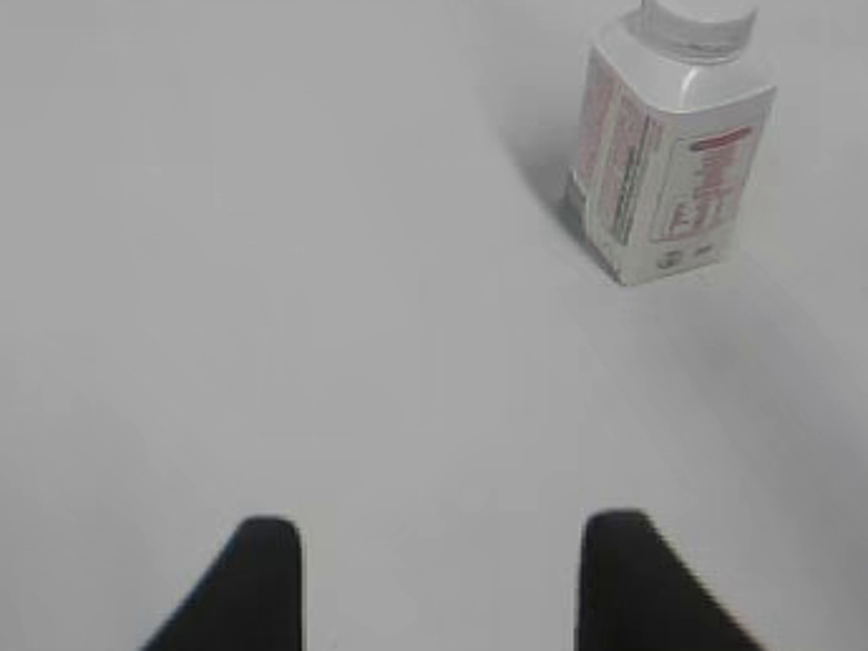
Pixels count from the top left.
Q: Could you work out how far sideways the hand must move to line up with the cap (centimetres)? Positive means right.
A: 8.1
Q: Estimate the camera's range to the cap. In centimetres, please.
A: 38.3
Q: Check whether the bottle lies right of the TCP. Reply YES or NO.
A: YES
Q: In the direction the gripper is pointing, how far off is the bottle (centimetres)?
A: 29.3
